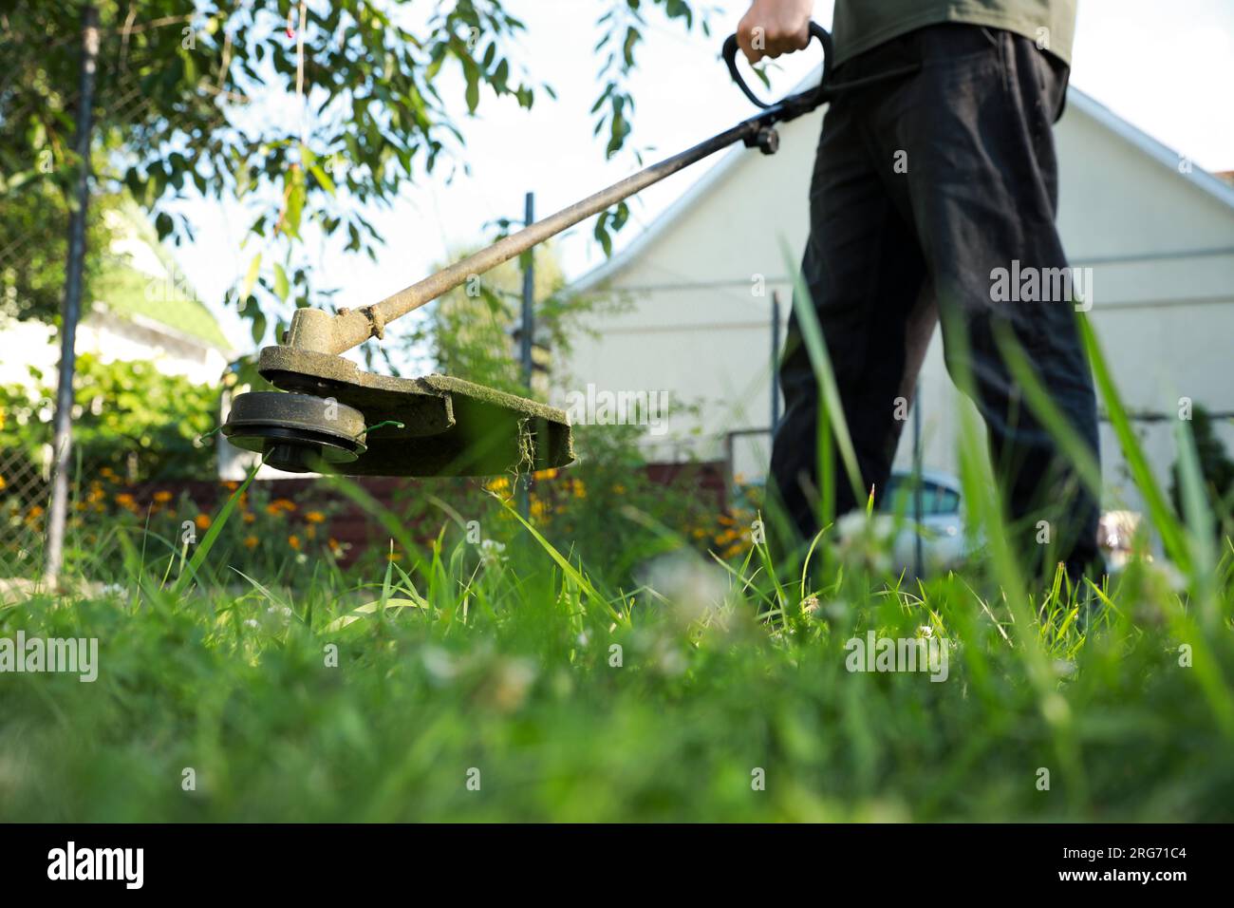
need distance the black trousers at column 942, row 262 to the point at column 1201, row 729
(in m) 1.26 m
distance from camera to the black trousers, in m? 2.67 m
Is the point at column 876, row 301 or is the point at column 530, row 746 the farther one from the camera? the point at column 876, row 301
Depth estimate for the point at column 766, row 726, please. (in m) 1.67 m
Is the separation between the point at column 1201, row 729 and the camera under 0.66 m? no
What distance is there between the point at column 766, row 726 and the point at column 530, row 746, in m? 0.28 m
